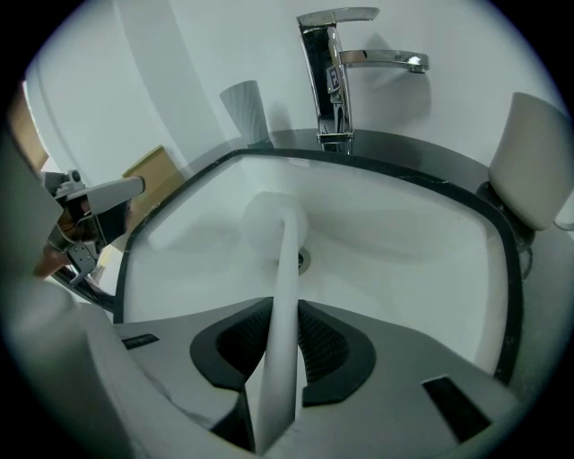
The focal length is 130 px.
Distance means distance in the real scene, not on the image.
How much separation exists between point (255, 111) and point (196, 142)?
0.418 m

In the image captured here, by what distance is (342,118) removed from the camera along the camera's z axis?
0.501 ft

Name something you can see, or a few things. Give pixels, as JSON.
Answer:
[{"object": "brush handle", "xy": [284, 296]}, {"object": "sink", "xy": [413, 260]}]

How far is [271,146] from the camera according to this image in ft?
0.764

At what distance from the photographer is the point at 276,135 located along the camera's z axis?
27.9cm

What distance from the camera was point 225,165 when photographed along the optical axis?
0.986ft

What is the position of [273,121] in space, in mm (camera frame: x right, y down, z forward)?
(-33, -283, 301)

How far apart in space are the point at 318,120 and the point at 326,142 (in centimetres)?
3.5

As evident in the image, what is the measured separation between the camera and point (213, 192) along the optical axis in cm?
30.4

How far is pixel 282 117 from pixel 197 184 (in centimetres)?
25.8

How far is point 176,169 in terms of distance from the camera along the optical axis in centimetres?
67.8

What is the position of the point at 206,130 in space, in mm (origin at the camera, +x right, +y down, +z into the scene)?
(-343, -424, 457)

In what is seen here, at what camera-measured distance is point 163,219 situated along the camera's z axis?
23.9cm

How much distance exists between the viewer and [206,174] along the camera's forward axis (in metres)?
0.279

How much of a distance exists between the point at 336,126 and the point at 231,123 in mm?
452
